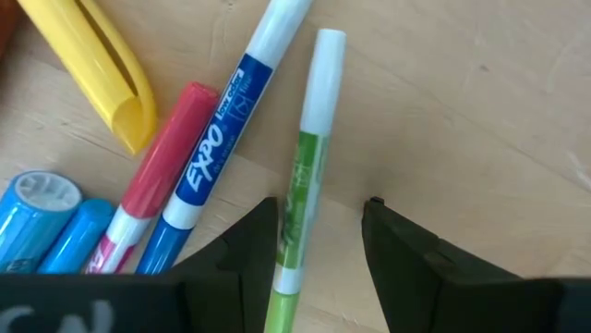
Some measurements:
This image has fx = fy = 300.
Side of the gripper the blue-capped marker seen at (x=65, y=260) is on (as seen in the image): left
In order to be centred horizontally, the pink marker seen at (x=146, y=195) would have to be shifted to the right.
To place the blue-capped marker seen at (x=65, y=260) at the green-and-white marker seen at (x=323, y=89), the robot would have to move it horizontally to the right in the image.
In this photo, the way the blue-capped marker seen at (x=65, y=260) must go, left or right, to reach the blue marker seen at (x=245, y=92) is right.
